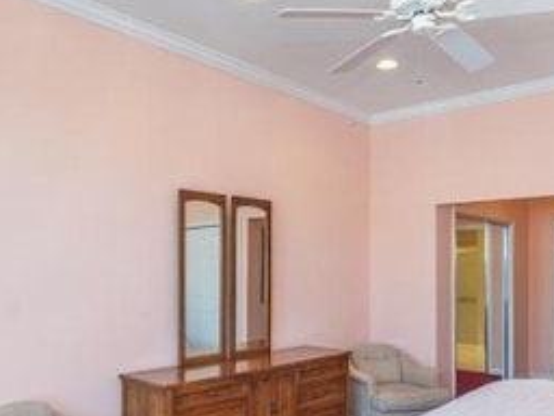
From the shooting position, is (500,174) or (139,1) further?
(500,174)

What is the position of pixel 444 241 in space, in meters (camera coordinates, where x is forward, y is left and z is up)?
(5.45, -1.59, -0.34)

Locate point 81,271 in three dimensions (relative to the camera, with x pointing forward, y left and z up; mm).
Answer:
(3527, 1146, -396)

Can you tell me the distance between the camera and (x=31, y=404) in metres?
3.10

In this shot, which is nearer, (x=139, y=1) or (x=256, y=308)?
(x=139, y=1)

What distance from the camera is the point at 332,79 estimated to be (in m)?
4.82

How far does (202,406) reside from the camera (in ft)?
11.4

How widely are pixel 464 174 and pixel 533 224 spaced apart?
8.49 feet

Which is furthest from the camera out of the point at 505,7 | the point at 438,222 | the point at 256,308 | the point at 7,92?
the point at 438,222

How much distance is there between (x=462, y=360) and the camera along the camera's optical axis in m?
7.62

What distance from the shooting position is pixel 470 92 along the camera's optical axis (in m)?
5.06

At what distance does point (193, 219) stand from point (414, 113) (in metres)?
2.55

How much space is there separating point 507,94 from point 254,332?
2863 mm

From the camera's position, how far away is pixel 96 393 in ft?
11.6

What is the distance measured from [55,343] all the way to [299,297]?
2.14 meters

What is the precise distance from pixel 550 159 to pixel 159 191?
306 centimetres

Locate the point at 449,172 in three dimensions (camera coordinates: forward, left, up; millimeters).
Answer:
(5291, -1561, 297)

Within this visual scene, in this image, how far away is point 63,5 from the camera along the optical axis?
3556mm

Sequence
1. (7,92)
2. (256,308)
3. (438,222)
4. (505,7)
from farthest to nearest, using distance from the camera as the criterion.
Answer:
(438,222)
(256,308)
(7,92)
(505,7)

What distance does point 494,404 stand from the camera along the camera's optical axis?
282cm

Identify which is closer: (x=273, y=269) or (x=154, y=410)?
(x=154, y=410)

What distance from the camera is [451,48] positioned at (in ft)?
8.85

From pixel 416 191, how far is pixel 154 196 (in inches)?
104
